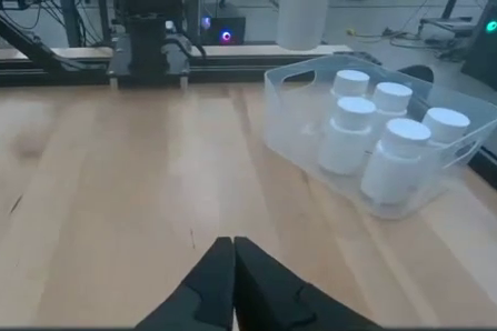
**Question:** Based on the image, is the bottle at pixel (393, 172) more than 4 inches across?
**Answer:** No.

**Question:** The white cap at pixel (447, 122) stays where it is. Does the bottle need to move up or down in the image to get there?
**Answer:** Up.

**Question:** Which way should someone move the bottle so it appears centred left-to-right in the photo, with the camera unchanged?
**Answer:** Left.

